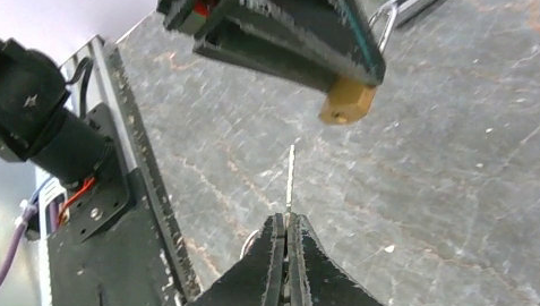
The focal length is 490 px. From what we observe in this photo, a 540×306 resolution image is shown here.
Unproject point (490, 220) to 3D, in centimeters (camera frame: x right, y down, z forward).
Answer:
(12.3, 3.7, 26.4)

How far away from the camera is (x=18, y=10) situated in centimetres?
70.6

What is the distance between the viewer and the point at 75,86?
2.236ft

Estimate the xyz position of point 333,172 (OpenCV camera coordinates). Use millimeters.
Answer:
(45, 14, 346)

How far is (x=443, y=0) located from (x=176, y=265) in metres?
0.297

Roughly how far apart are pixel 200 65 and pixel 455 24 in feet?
0.900

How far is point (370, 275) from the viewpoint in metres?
0.284

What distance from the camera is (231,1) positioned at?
183 millimetres

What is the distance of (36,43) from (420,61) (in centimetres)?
59.7

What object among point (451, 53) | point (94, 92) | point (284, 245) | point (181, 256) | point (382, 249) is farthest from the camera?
point (94, 92)

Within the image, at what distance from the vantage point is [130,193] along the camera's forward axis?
0.455 metres

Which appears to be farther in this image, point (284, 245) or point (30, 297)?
point (30, 297)

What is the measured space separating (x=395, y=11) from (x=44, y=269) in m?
0.388

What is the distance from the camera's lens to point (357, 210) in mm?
316

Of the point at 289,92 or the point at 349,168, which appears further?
the point at 289,92

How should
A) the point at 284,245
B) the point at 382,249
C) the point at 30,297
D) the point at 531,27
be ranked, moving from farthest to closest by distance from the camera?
the point at 30,297
the point at 531,27
the point at 382,249
the point at 284,245

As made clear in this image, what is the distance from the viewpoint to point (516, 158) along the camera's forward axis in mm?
277

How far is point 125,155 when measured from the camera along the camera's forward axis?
1.665ft

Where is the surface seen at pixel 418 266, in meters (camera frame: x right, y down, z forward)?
(0.084, 0.064, 0.271)

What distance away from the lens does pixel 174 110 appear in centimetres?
51.1

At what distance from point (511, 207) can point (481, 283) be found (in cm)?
4.7

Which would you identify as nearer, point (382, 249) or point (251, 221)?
point (382, 249)

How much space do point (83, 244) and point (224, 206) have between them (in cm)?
15.4
